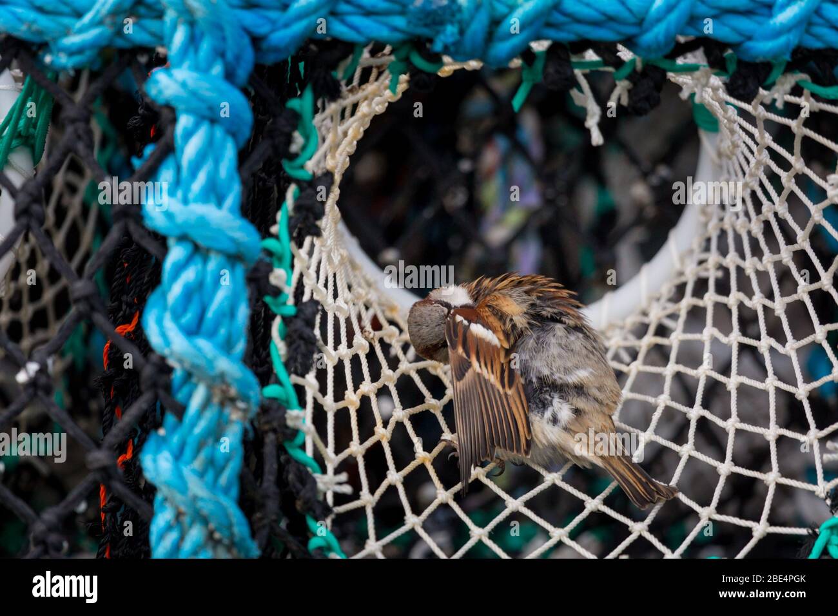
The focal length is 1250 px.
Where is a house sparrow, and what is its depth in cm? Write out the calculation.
Pixel: (525, 376)
Edges: (438, 288), (651, 502)
Span in the image = sqrt((651 - 438)**2 + (502 - 288)**2) = 302 px
True span ~ 12.5 cm
Distance = focal length * true span / span in the image = 1250 * 12.5 / 302 = 51.7 cm
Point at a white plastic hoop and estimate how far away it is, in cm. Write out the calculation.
Pixel: (617, 298)
Edges: (379, 290), (701, 234)
Span in the image = sqrt((701 - 379)**2 + (290 - 234)**2) = 327 px
True span ~ 15.2 cm
Distance = focal length * true span / span in the image = 1250 * 15.2 / 327 = 58.1 cm
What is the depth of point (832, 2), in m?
0.367
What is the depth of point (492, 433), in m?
0.482
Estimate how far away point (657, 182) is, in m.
0.722
